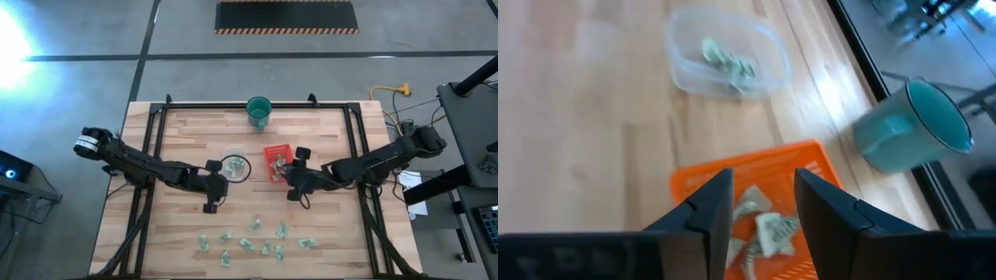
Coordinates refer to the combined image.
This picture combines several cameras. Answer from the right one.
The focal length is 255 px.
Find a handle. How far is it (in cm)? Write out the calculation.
Pixel: (899, 125)
Edge pixels: (879, 122), (888, 140)
Span in pixels = √((888 − 879)² + (140 − 122)²) = 20 px
True span ≈ 2.2 cm
Depth = focal length × true span / span in pixels = 255 × 2.2 / 20 = 28.1 cm
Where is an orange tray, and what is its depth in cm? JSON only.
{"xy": [763, 175], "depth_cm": 25.9}
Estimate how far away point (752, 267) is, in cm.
21.6
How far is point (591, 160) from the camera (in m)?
0.210
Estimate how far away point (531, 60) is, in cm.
22.7
